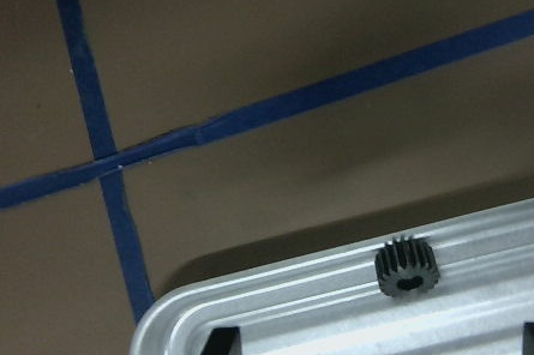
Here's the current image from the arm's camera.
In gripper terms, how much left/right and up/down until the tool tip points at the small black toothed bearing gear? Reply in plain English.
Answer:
Slide 1.1 centimeters right and 1.4 centimeters up.
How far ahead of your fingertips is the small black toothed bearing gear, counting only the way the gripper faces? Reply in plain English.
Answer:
3.2 centimeters forward.
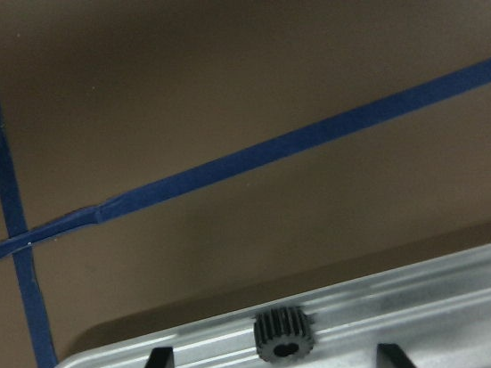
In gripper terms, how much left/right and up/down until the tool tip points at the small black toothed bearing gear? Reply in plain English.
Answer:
Slide 0.2 centimeters right and 1.7 centimeters up.
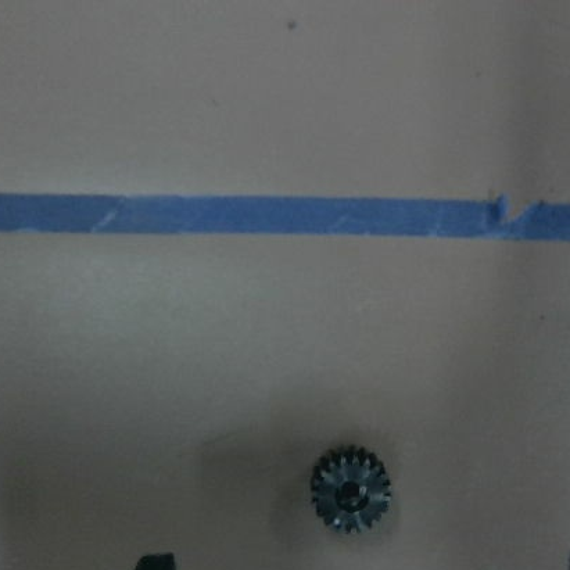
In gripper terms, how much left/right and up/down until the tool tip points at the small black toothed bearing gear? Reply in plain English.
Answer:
Slide 0.4 centimeters left and 1.6 centimeters up.
